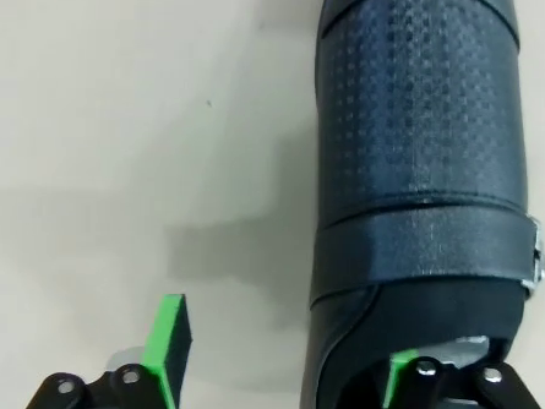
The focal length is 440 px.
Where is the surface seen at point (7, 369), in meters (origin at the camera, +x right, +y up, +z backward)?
(-0.168, -0.107, -0.236)

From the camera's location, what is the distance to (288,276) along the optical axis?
0.712 feet

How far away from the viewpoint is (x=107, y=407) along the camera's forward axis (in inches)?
3.54

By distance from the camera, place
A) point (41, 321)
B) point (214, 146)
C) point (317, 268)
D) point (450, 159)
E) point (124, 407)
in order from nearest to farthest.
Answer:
point (124, 407) → point (450, 159) → point (317, 268) → point (214, 146) → point (41, 321)

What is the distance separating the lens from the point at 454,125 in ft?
0.417

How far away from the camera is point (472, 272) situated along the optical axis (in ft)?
0.383

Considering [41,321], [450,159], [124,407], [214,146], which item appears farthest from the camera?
[41,321]

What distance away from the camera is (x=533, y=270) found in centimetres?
12.7

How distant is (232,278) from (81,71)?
12.1cm

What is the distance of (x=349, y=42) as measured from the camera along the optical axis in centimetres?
14.4

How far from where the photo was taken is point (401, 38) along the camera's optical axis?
0.436 feet

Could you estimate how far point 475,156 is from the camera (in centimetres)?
12.5

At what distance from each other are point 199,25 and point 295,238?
10.6 centimetres

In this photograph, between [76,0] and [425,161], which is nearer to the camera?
[425,161]

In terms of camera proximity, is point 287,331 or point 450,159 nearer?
point 450,159

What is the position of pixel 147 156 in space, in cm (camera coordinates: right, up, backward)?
(-5.6, 2.1, -19.4)

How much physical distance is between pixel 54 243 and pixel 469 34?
0.206 metres

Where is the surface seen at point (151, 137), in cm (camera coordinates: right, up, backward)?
(-5.4, 2.9, -19.1)

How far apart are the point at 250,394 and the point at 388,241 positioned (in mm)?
161

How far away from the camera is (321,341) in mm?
140

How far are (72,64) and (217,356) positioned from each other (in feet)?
0.545

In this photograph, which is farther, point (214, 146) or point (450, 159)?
point (214, 146)

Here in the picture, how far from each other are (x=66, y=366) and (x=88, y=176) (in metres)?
0.122
